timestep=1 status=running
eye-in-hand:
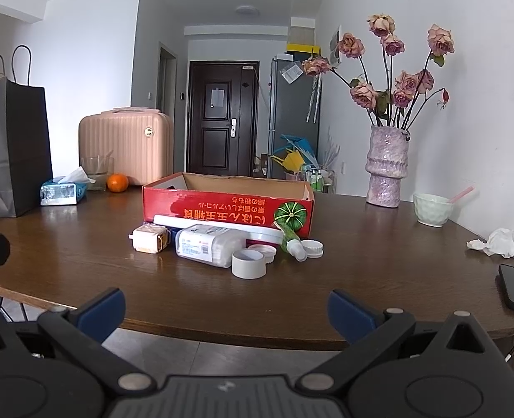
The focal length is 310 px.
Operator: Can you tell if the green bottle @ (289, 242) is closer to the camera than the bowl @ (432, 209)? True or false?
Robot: true
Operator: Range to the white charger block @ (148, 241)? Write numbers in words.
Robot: forty-four centimetres
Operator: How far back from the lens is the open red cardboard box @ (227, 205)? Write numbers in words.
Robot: fifty-six centimetres
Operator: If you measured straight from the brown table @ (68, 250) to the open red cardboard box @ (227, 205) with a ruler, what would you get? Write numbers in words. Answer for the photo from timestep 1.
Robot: twenty-nine centimetres
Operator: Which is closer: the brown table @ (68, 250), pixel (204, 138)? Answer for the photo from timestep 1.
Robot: the brown table @ (68, 250)
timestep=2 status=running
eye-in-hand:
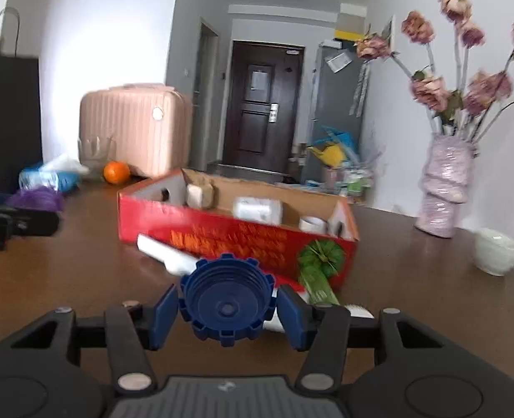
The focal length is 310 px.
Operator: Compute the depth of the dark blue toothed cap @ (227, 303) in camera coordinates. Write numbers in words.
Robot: fourteen centimetres
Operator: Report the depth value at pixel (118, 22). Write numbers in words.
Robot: two hundred sixty centimetres
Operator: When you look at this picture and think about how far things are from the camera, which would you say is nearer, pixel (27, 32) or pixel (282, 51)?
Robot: pixel (27, 32)
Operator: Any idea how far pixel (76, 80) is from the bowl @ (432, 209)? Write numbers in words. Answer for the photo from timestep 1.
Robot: three hundred forty-six centimetres
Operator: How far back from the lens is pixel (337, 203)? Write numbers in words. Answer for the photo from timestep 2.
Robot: fifty-seven centimetres
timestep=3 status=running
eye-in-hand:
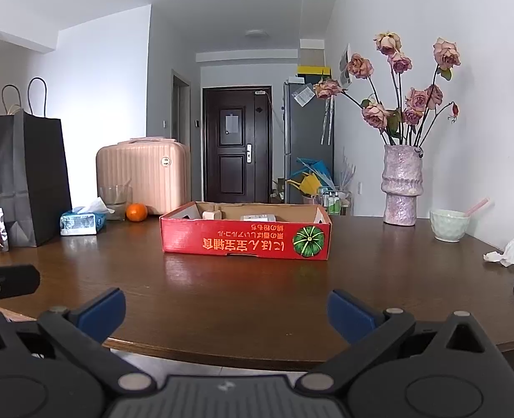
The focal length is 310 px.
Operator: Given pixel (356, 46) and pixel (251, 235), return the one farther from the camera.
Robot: pixel (356, 46)
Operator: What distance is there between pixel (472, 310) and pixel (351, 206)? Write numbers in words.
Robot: two hundred seventeen centimetres
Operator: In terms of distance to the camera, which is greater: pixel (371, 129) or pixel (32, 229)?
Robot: pixel (371, 129)
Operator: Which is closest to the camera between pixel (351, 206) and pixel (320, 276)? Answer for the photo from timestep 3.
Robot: pixel (320, 276)
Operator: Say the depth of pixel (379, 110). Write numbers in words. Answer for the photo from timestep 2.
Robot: two hundred thirty-five centimetres
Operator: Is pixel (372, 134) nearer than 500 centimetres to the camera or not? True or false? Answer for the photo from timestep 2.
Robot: true
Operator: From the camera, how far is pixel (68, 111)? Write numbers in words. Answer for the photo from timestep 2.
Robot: two hundred ninety-five centimetres
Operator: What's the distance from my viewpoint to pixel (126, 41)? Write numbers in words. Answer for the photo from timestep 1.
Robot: two hundred sixty-eight centimetres
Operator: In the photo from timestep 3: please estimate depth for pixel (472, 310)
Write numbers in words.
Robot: thirty-four centimetres
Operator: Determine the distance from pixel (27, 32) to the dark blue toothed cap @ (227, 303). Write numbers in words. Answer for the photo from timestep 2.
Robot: four hundred thirty-three centimetres
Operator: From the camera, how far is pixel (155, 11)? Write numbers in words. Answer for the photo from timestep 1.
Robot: three hundred six centimetres
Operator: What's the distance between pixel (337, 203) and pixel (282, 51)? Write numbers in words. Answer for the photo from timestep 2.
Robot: four hundred sixty-six centimetres
